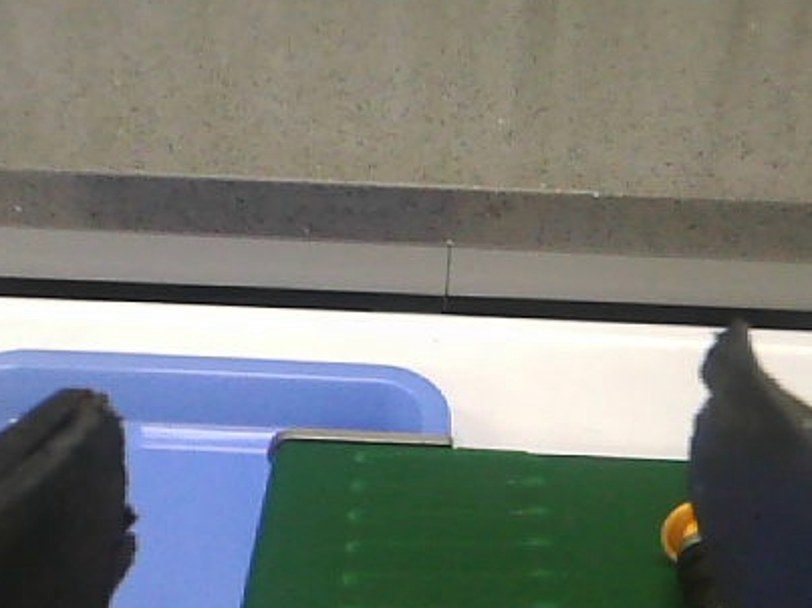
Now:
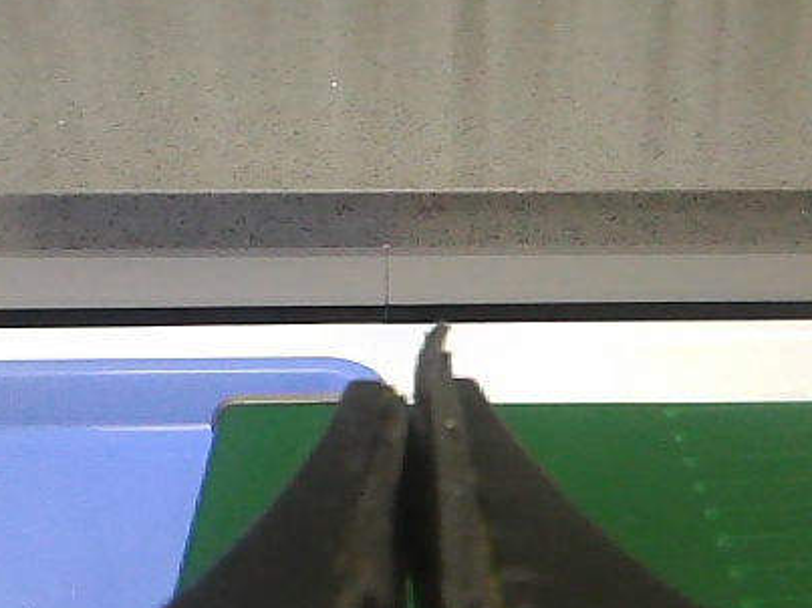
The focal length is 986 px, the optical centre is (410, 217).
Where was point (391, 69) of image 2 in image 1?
[461, 25]
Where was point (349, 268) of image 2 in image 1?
[410, 260]
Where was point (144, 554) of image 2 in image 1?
[197, 575]
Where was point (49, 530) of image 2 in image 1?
hidden
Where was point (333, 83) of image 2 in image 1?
[399, 41]
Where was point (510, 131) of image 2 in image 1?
[586, 114]
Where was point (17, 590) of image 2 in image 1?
out of view
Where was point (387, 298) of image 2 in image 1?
[448, 290]
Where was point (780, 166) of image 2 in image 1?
out of view
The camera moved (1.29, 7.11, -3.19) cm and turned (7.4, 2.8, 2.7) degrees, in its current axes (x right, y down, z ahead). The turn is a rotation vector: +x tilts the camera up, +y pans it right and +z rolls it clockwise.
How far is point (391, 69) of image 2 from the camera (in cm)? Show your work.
Same point in image 1: (461, 25)
Lens distortion: small
Without the rotation = (461, 25) rotated by (-7.4, -2.8, -2.7) degrees = (406, 154)
Parallax in y = 154 - 69 = 85 px
Pixels from centre = 154 - 217 = -63 px
Depth = (focal length · move down - pixels from centre · move ahead) / parallax = (986 · 7.11 - (-63) · (-3.19)) / 85 = (7010.46 - 200.97) / 85 = 6809.49 / 85 = 80.1 cm
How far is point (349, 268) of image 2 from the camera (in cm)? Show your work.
Same point in image 1: (410, 260)
Lens distortion: small
Without the rotation = (410, 260) rotated by (-7.4, -2.8, -2.7) degrees = (366, 390)
Parallax in y = 390 - 268 = 122 px
Pixels from centre = 390 - 217 = 173 px
Depth = (focal length · move down - pixels from centre · move ahead) / parallax = (986 · 7.11 - 173 · (-3.19)) / 122 = (7010.46 - (-551.87)) / 122 = 7562.33 / 122 = 62.0 cm
